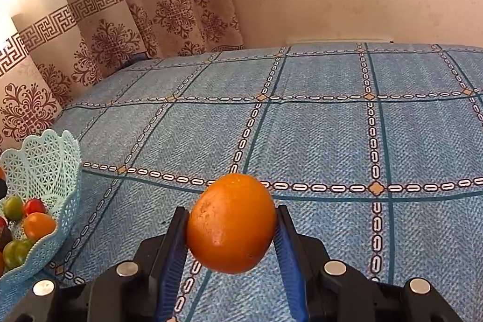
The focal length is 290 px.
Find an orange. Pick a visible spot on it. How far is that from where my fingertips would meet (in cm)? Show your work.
Where the fingertips would meet: pixel (233, 220), depth ≈ 12.9 cm
Orange: pixel (232, 219), depth ≈ 10.2 cm
Ahead = object depth - fingertip depth = 10.2 - 12.9 = -2.7 cm
Right of the fingertips ≈ -0.1 cm
Down from the fingertips ≈ -0.8 cm
Distance = √(ahead² + right² + down²) = √((-2.7)² + (-0.1)² + (-0.8)²) = 2.8 cm
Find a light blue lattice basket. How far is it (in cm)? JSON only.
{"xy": [45, 168], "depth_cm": 31.3}
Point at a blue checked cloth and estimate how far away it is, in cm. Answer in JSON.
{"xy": [452, 166], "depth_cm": 19.0}
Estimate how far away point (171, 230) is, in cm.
10.0
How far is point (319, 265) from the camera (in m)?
0.080
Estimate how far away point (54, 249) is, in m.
0.201
